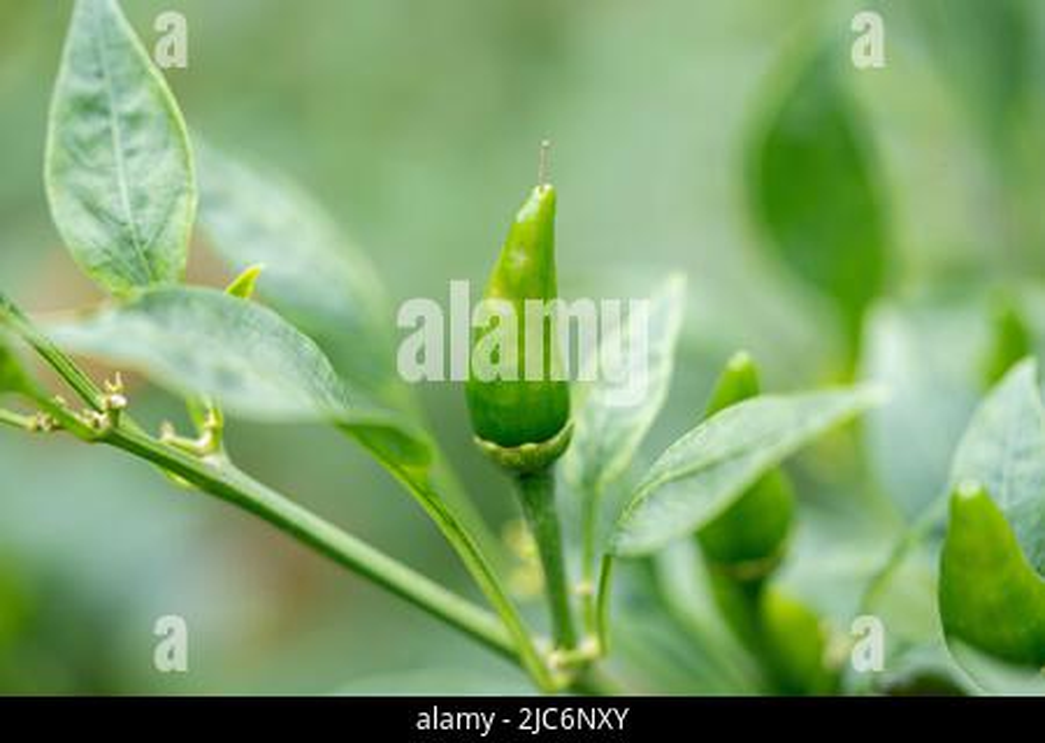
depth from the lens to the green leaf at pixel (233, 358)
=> 6.9 inches
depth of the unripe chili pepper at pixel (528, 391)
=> 7.8 inches
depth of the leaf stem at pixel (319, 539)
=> 8.0 inches
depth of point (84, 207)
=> 8.0 inches
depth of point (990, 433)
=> 8.1 inches
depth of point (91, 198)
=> 8.0 inches
